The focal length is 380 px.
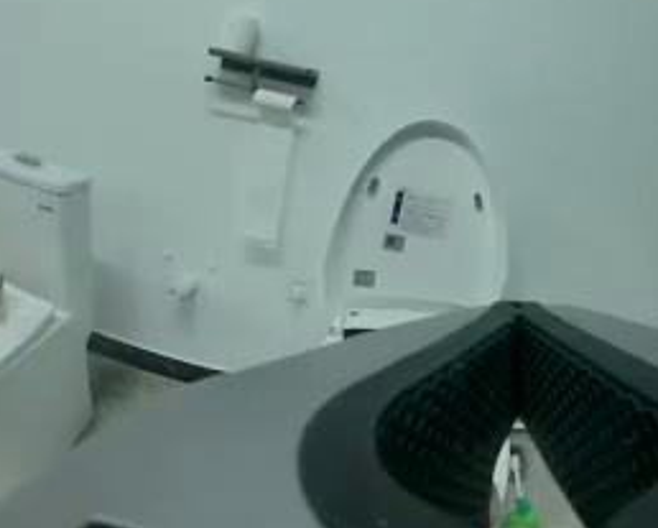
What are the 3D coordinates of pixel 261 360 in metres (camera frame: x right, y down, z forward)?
(-0.221, 0.310, 1.383)

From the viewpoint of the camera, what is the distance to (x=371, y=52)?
0.964 metres

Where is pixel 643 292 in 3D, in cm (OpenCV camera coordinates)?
(103.7, 18.1, 107.3)

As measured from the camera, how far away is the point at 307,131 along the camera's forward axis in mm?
1079

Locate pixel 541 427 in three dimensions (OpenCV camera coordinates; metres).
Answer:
(0.053, 0.049, 0.099)

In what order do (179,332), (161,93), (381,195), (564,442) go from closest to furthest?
1. (564,442)
2. (381,195)
3. (161,93)
4. (179,332)

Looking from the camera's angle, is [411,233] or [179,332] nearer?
[411,233]

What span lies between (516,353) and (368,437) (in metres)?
0.057

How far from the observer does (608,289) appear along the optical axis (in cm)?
108.9

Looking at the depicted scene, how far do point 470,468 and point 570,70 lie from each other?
1151 mm

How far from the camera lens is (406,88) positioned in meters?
0.978

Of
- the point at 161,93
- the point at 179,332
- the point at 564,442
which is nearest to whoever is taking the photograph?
the point at 564,442

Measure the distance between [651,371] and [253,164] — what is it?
108.8cm

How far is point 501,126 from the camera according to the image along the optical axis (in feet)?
3.153

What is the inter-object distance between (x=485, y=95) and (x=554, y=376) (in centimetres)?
104.4

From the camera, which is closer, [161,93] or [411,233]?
[411,233]

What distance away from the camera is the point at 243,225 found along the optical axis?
1138mm

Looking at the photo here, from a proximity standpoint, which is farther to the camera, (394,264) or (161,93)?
(161,93)

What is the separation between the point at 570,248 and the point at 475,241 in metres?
0.393

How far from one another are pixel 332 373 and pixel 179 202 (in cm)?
124.2

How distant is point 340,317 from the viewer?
989mm

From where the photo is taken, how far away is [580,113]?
0.896 metres

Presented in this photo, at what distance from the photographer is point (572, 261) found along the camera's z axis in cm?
107.2
